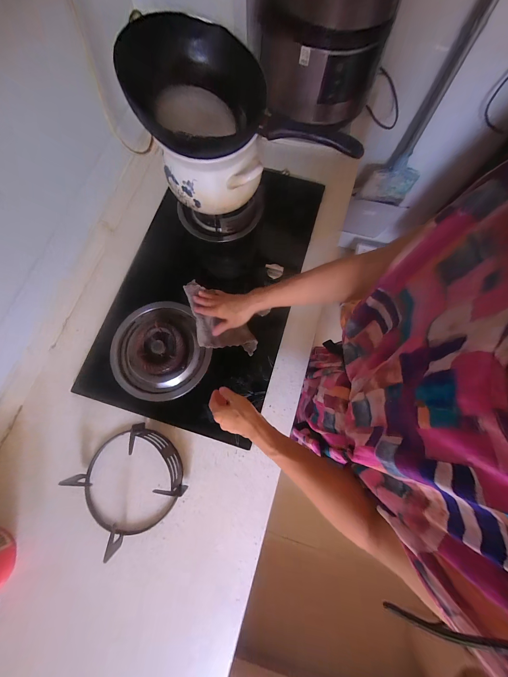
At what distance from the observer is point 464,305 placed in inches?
8.30

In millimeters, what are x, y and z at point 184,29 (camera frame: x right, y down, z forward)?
(-118, -523, 412)

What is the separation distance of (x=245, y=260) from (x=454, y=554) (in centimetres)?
81.9

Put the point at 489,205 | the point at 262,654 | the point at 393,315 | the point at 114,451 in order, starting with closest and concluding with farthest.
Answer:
the point at 489,205 < the point at 393,315 < the point at 114,451 < the point at 262,654

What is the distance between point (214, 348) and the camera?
56.1 centimetres

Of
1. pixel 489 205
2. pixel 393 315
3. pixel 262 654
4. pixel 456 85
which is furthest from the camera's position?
pixel 262 654

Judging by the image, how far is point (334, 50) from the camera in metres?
0.512

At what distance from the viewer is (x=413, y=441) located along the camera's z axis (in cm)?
22.9

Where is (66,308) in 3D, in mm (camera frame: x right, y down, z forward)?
(-460, -74, 598)

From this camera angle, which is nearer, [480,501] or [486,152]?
[480,501]

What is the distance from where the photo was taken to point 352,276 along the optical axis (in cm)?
39.0

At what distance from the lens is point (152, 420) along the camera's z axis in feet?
1.734

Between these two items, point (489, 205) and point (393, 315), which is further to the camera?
point (393, 315)

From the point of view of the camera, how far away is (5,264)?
1.629ft

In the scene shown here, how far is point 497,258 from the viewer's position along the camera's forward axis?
0.638 feet

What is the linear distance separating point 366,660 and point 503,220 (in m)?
1.676

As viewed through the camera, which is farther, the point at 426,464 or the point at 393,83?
the point at 393,83

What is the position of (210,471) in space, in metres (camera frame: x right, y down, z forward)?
(-0.090, 0.279, 0.512)

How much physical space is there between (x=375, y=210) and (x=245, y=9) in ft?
2.714

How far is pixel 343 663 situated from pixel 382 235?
1914 mm

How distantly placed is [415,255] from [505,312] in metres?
0.129

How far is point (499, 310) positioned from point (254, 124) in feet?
1.809

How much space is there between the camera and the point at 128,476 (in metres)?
0.506
